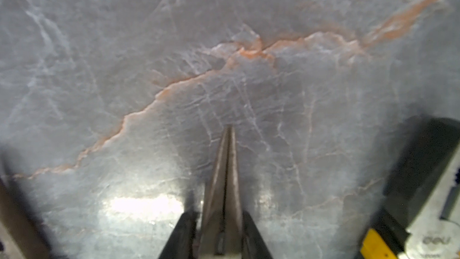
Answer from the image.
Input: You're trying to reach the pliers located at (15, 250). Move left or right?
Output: left
